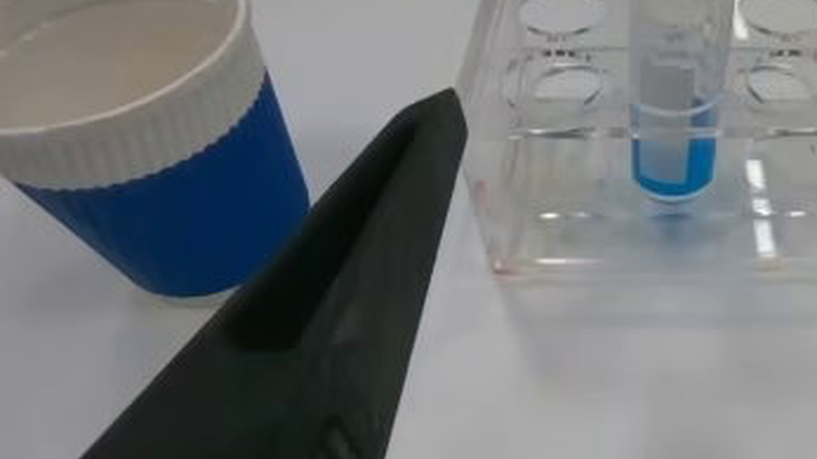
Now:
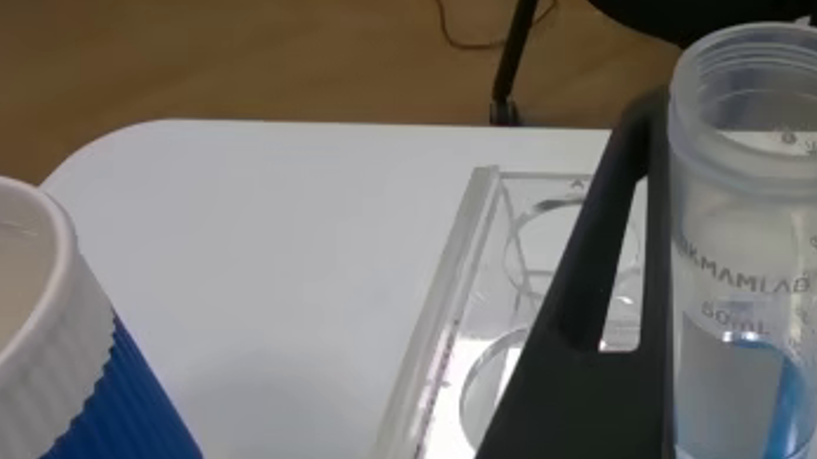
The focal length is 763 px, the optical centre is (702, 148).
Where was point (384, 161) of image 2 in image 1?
[398, 4]
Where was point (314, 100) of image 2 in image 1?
hidden
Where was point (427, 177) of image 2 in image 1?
[434, 14]
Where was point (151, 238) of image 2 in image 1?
hidden
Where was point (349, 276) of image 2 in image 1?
[384, 80]
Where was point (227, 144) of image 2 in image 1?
out of view
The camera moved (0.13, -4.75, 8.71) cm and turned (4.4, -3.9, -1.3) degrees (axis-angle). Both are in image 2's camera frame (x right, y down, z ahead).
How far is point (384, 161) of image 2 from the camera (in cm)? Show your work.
In image 1: (398, 4)
Lens distortion: small
With the camera's turn undone = (398, 4) rotated by (-4.4, 3.9, 1.3) degrees = (462, 61)
Disparity in y = 61 - 161 = -100 px
Pixels from centre = 61 - 148 = -87 px
Depth = (focal length * move down - pixels from centre * move ahead) / disparity = (763 * (-4.75) - (-87) * 8.71) / (-100) = (-3624.25 - (-757.77)) / (-100) = -2866.48 / (-100) = 28.7 cm
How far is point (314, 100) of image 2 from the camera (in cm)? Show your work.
In image 1: hidden, so can't triangulate
Depth ~ 146.3 cm
